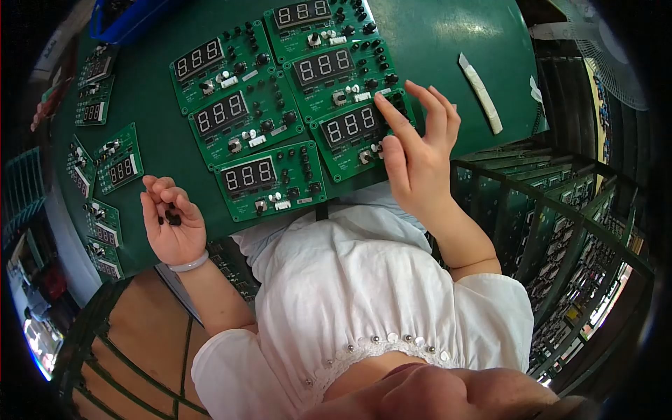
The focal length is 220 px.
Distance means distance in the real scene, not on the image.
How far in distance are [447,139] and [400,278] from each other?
16.7 centimetres

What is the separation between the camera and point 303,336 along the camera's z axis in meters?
0.204

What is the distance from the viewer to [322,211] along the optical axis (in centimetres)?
42.1

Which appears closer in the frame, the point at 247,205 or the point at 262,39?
the point at 262,39

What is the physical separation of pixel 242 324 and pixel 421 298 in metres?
0.305

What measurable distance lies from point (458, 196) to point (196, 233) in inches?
30.34

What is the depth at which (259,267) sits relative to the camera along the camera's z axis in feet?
1.474

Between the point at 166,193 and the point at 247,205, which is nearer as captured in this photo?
the point at 166,193

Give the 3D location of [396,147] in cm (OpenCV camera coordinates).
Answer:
(5.9, -6.3, 19.3)

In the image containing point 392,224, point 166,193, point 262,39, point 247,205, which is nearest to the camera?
point 166,193

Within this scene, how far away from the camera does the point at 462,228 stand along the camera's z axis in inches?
9.89

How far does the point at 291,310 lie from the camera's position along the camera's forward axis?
0.225m

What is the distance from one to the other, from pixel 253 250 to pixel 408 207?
38.8cm

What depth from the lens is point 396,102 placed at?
0.718ft

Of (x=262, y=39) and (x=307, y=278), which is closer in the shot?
(x=262, y=39)

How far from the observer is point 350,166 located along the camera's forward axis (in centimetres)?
24.3

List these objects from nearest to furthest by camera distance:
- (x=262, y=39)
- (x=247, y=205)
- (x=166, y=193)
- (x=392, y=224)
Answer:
(x=166, y=193)
(x=262, y=39)
(x=247, y=205)
(x=392, y=224)

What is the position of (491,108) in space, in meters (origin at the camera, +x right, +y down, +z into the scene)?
(0.239, -0.159, 0.232)

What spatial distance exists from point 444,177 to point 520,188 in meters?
0.341

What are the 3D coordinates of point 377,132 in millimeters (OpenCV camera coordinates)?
(50, -93, 231)

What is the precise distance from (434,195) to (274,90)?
0.203 metres

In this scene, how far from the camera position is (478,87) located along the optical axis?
0.713 feet

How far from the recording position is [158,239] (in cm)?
19.2
